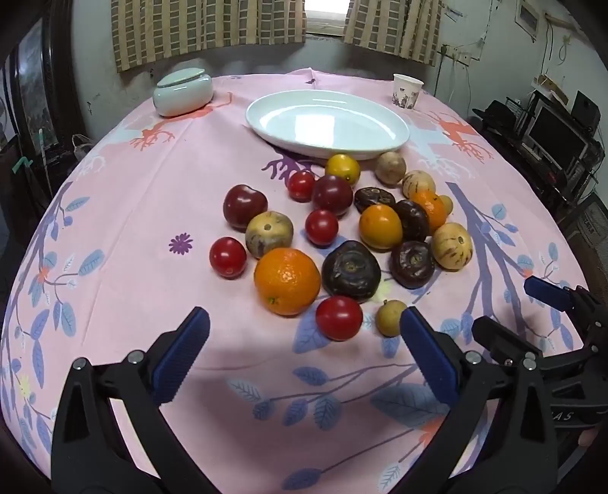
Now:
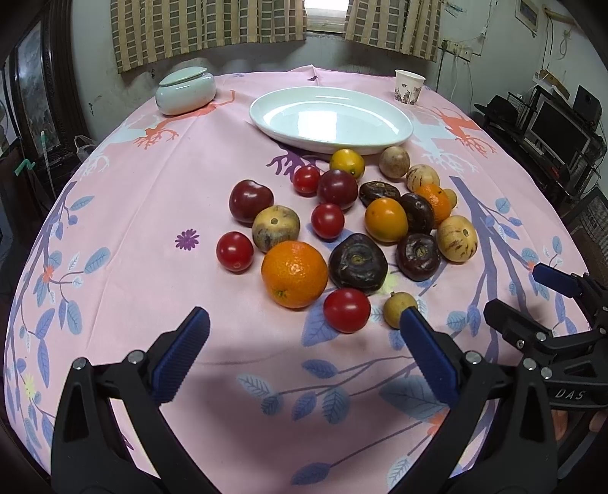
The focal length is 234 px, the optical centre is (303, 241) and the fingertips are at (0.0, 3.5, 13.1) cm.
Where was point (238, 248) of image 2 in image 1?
[231, 254]
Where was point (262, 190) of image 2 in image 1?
[256, 196]
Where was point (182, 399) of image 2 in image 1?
[180, 401]
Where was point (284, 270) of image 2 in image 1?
[276, 278]
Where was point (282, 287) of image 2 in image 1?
[274, 295]
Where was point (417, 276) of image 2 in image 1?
[411, 283]
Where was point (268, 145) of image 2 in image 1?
[263, 149]
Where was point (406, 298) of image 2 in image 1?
[399, 306]
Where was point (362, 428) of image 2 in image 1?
[353, 434]
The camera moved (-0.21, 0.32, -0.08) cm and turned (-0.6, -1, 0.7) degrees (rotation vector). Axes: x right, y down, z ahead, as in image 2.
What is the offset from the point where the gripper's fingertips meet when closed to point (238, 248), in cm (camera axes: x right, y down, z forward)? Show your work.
In image 1: (231, 254)
Lens distortion: small
Without the rotation = (231, 254) rotated by (0.6, 1, -0.7) degrees = (236, 252)
Parallax in y = 252 - 248 = 4 px, too small to triangulate
Estimated depth ≈ 17.0 cm
Right of the camera ≈ -4.9 cm
Down from the camera ≈ 0.5 cm
From the fingertips = (right, down, depth) - fingertips = (-4.9, 0.5, 17.0) - (0.0, 3.5, 13.1) = (-4.9, -3.0, 3.9) cm
Between the fingers? no
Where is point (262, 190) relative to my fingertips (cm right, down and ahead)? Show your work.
In image 1: (256, 196)
Lens distortion: small
Without the rotation = (256, 196) rotated by (0.6, 1, -0.7) degrees = (260, 194)
Parallax in y = 194 - 190 = 4 px, too small to triangulate
Estimated depth ≈ 20.1 cm
Right of the camera = (x - centre x) * depth / focal length = (262 - 303) * 20.1 / 234 = -3.5 cm
Down from the camera = (y - centre y) * depth / focal length = (190 - 241) * 20.1 / 234 = -4.4 cm
From the fingertips = (right, down, depth) - fingertips = (-3.5, -4.4, 20.1) - (0.0, 3.5, 13.1) = (-3.5, -7.9, 7.0) cm
Between the fingers? no
